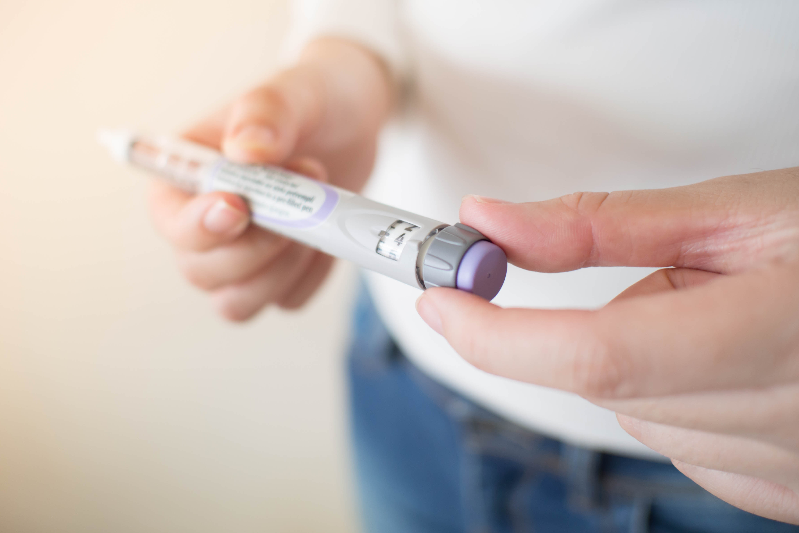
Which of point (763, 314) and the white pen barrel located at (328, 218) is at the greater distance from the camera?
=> The white pen barrel located at (328, 218) is deeper.
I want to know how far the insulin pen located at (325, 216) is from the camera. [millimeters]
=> About 185 millimeters.
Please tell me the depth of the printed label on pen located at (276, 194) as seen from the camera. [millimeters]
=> Depth: 201 millimeters.
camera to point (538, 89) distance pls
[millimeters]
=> That's 206 millimeters.
